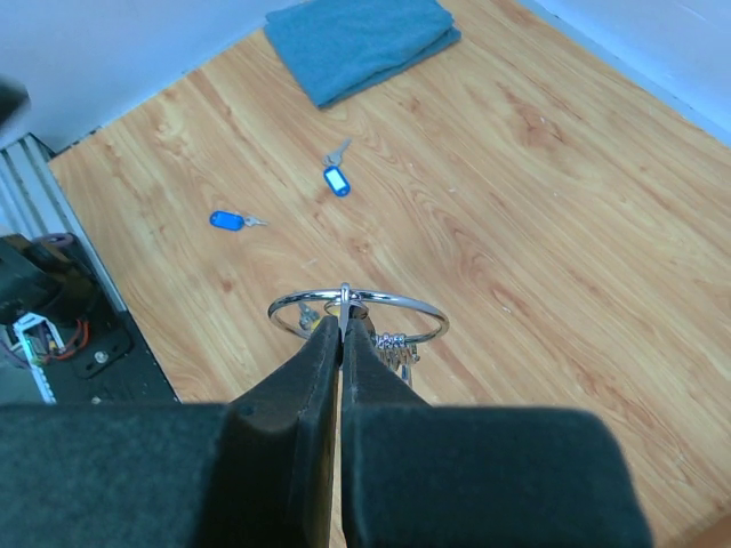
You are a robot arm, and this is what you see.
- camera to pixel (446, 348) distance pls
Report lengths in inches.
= 19.3
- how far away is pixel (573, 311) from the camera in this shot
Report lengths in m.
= 0.490
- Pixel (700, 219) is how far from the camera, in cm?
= 51.2
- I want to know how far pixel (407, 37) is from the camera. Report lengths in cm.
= 62.9
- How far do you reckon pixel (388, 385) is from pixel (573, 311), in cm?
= 46.3
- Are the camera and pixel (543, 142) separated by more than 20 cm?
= Yes.
